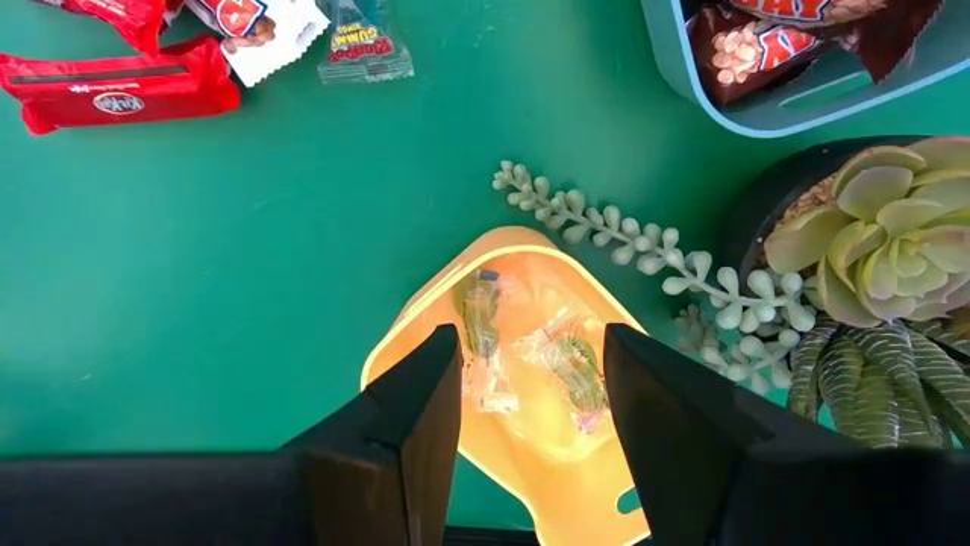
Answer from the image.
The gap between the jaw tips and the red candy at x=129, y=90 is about one hundred eighty-eight millimetres.
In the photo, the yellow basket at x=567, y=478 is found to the right of the gripper.
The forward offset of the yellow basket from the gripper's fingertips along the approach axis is one hundred five millimetres.
